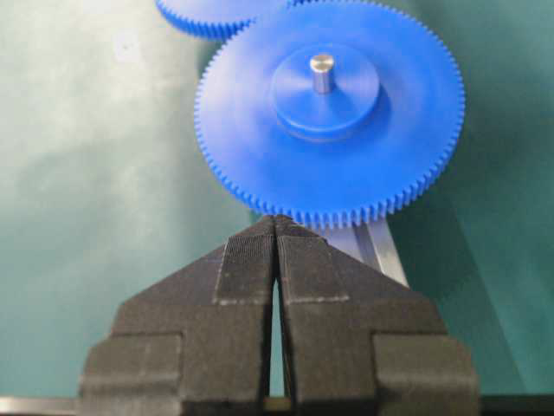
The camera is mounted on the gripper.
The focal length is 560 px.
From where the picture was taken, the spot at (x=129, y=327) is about 87 mm away.
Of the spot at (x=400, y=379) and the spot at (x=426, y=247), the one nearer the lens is the spot at (x=400, y=379).
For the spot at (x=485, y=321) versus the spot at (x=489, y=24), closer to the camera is the spot at (x=485, y=321).
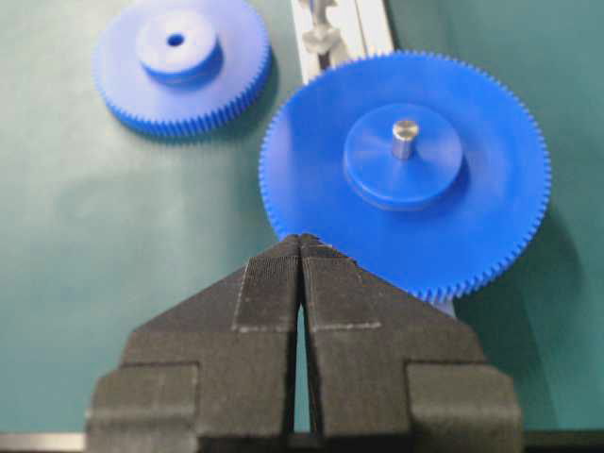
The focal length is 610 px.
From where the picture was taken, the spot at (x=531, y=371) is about 316 mm away.
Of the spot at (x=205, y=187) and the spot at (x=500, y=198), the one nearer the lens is the spot at (x=500, y=198).
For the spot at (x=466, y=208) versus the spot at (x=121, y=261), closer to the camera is the spot at (x=466, y=208).
